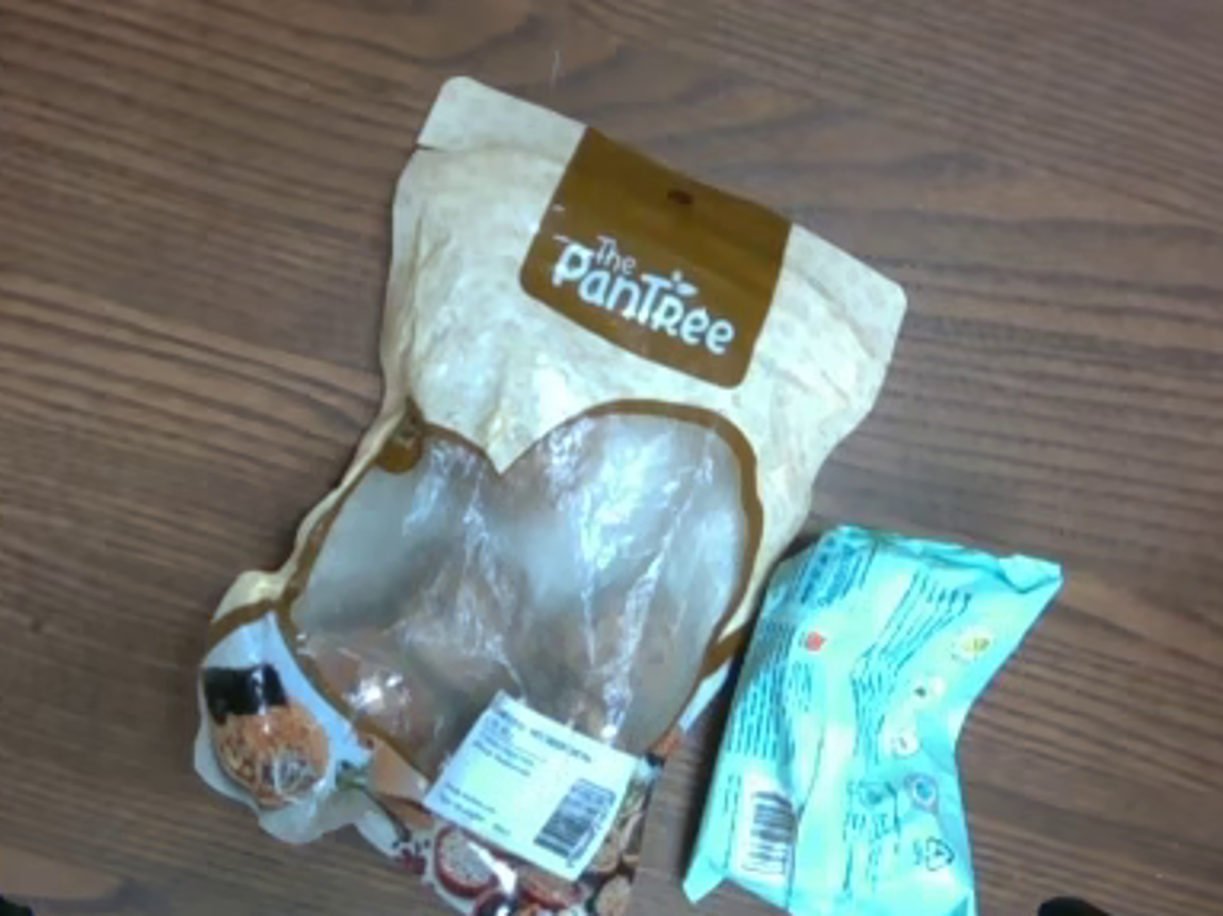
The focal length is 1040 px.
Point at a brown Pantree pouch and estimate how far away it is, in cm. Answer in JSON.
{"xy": [461, 671], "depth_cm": 27.6}
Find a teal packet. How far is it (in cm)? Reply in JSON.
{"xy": [902, 611], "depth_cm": 28.6}
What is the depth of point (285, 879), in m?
0.30
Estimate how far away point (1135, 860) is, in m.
0.33
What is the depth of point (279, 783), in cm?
27.1
